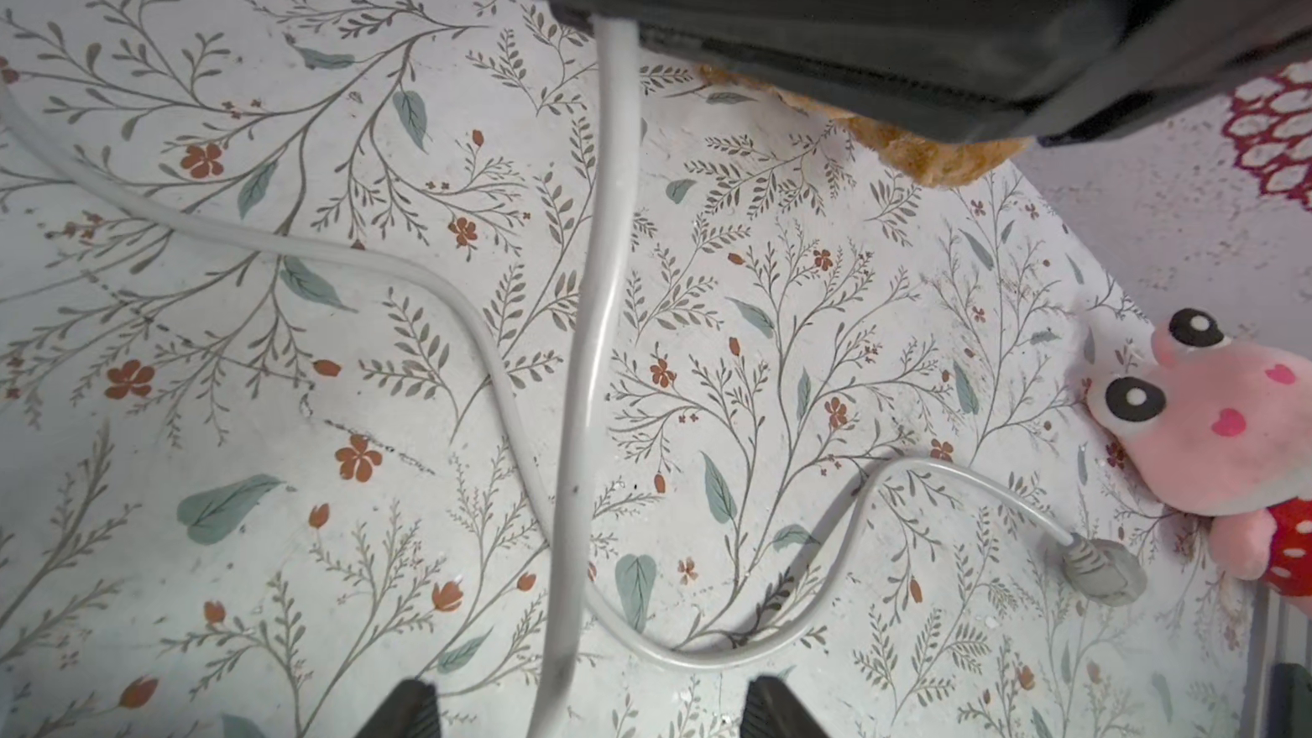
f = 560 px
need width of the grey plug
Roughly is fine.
My estimate is 46 mm.
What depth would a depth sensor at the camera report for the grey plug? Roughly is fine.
Around 324 mm.
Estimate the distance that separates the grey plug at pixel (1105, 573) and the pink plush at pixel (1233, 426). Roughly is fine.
The distance is about 125 mm.
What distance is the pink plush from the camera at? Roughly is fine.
Looks like 343 mm.
